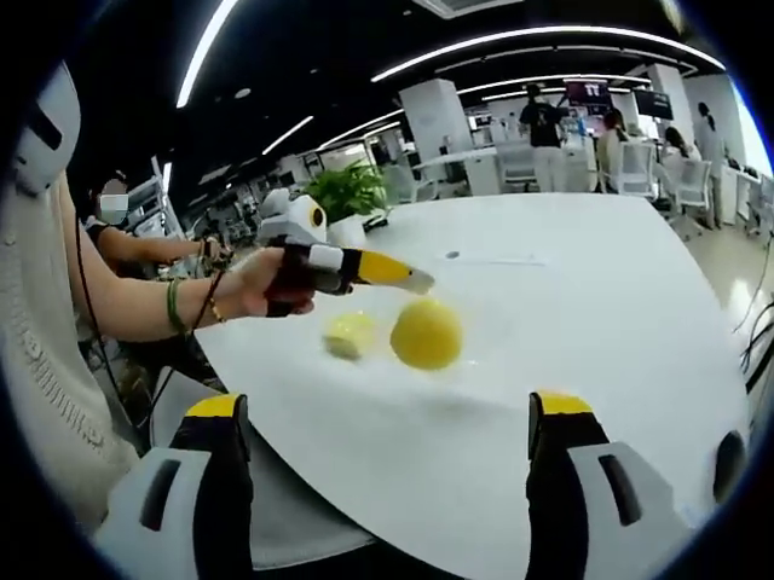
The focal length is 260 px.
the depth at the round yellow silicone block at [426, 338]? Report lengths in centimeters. approx. 24.5cm
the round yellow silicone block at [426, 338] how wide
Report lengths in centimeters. approx. 7.2cm
